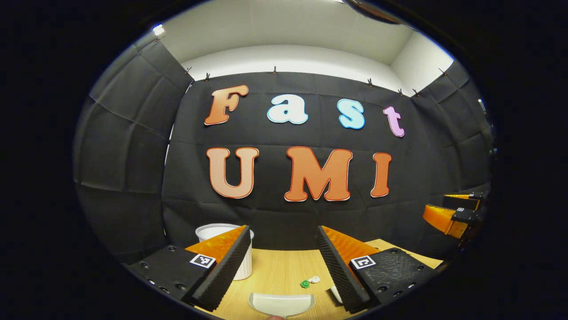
Q1. Could you check if the point at column 203, row 251 is closer to the camera than 3 cm?
A1. No

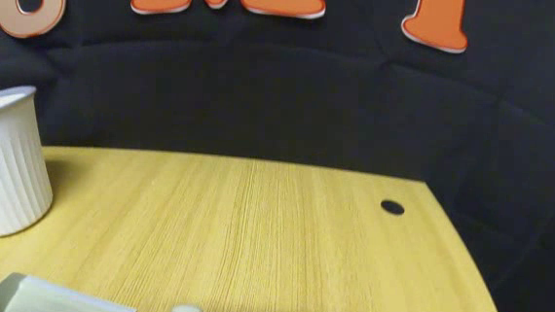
Q2. Could you check if the point at column 17, row 215 is closer to the camera than 10 cm?
A2. No

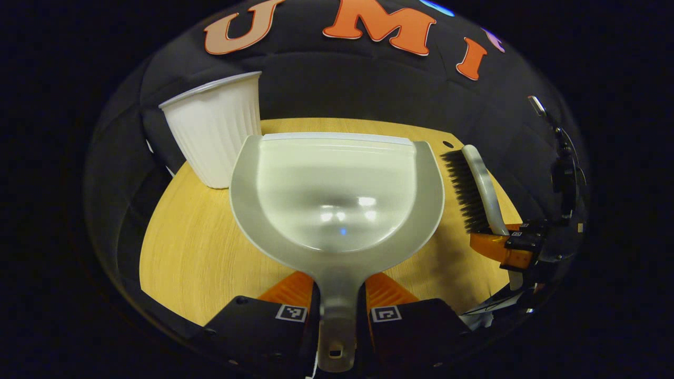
Q3. Could you check if the point at column 293, row 286 is closer to the camera than 4 cm?
A3. No

